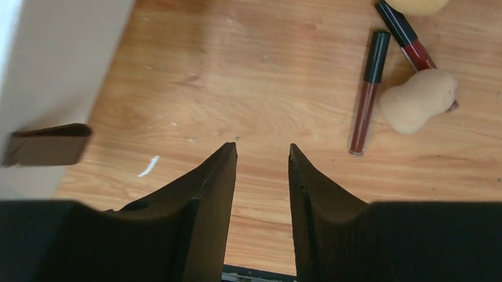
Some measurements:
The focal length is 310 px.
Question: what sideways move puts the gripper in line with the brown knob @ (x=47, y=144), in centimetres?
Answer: Left: 10.2 centimetres

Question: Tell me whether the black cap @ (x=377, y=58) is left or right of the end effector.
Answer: Right

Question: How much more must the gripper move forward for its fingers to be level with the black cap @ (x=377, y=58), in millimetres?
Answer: About 97 millimetres

